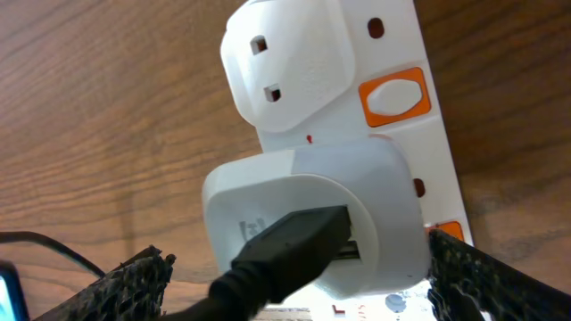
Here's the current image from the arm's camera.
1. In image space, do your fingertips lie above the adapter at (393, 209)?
no
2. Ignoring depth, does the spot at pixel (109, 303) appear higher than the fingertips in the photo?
no
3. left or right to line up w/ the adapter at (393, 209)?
right
